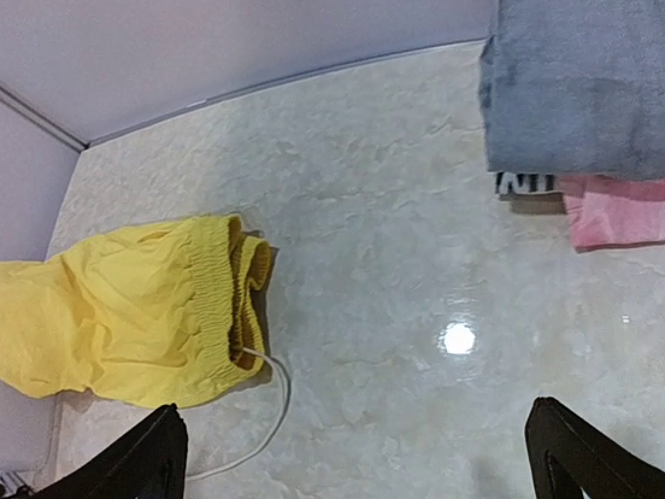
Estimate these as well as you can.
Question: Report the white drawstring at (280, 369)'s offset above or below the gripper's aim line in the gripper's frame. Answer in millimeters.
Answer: Down: 209 mm

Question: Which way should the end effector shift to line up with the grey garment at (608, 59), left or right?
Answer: Right

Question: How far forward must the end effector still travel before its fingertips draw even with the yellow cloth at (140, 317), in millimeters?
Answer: Roughly 295 mm

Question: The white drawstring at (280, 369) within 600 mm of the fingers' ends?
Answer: Yep

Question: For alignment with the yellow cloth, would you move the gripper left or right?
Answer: Left

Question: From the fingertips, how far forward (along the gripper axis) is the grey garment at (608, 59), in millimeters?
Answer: Roughly 220 mm

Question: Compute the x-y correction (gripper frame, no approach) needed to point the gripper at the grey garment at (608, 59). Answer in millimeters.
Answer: Right: 196 mm, up: 91 mm

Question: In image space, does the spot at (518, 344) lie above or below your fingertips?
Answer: Above

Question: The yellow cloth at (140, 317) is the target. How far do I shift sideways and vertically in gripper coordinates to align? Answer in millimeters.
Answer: Left: 258 mm, down: 207 mm

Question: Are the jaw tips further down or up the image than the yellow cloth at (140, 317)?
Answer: Down

